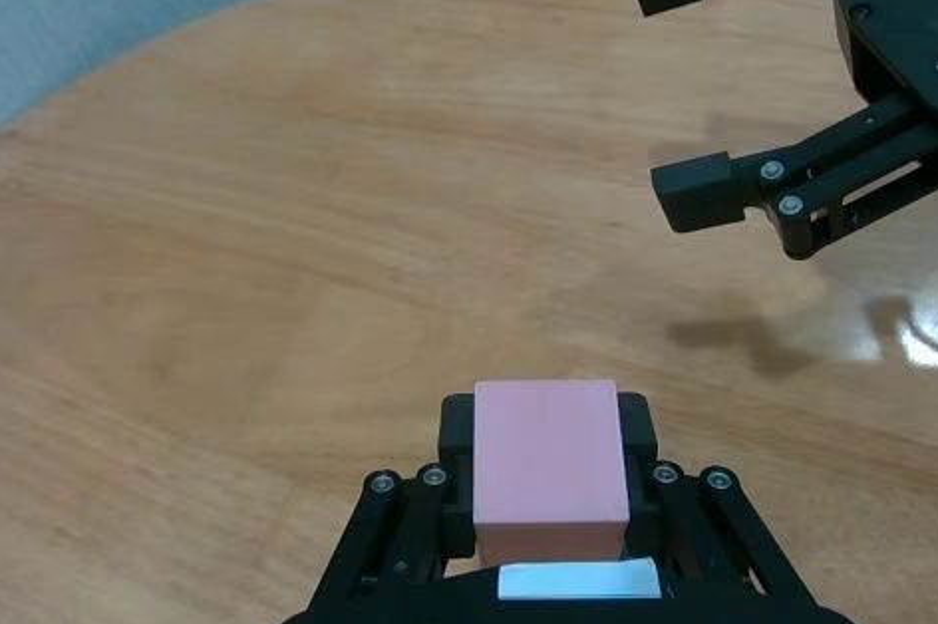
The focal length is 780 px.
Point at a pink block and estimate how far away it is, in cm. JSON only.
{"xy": [551, 489], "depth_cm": 14.7}
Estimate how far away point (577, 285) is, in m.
0.29
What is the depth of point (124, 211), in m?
0.36
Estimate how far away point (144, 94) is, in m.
0.41
